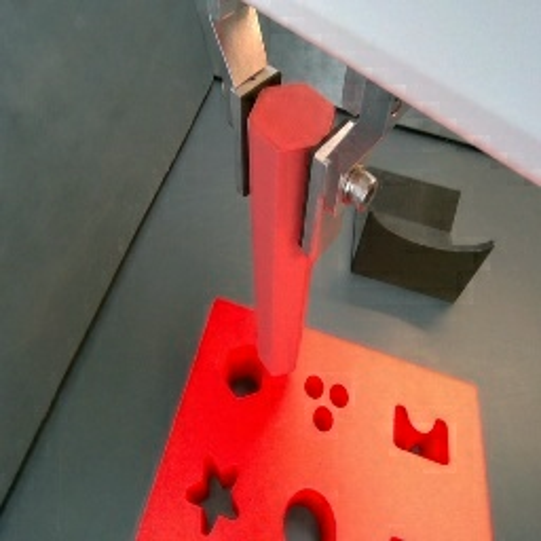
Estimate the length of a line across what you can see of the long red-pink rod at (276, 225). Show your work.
True span ≈ 14.4 cm
Opposite edges: (258, 353), (296, 85)
Span in the image = sqrt((296 - 258)^2 + (353 - 85)^2) = 271 px
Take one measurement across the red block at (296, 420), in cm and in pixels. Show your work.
True span ≈ 23.6 cm
Opposite edges: (176, 420), (478, 420)
Span in the image = 478 - 176 = 302 px
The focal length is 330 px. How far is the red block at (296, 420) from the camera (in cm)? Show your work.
Depth = focal length * true span / span in the image = 330 * 23.6 / 302 = 25.8 cm
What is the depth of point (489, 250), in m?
0.314
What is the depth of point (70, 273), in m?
0.314
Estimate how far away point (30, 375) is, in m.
0.277
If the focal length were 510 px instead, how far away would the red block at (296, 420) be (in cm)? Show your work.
Depth = focal length * true span / span in the image = 510 * 23.6 / 302 = 39.9 cm
